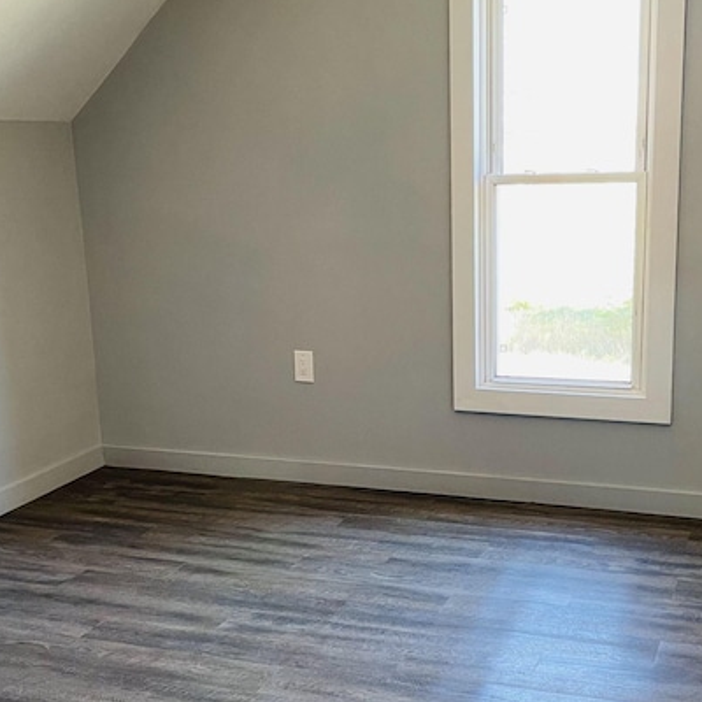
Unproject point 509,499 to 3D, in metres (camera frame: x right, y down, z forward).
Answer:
(0.57, 0.53, 3.73)

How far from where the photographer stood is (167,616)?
2.96 metres

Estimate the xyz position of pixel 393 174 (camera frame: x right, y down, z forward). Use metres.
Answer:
(0.15, -0.61, 3.68)

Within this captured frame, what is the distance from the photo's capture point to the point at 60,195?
4.10 m

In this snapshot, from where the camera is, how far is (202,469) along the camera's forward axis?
423 centimetres

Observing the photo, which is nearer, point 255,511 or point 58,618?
point 58,618

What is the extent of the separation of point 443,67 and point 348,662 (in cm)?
197

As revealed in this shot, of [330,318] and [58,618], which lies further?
[330,318]

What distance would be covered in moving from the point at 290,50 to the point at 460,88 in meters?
0.64

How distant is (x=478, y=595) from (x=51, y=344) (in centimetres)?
201

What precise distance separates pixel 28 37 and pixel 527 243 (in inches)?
69.4

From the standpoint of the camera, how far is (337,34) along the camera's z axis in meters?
3.65

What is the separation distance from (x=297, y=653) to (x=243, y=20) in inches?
87.7

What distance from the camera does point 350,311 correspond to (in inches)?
152

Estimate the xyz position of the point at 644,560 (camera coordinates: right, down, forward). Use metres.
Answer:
(0.90, 0.64, 3.16)

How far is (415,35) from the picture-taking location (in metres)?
3.55

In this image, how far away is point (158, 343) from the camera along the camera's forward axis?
419 cm

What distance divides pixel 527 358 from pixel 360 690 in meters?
1.56

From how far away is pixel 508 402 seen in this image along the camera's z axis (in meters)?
3.67

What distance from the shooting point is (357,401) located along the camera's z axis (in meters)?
3.92
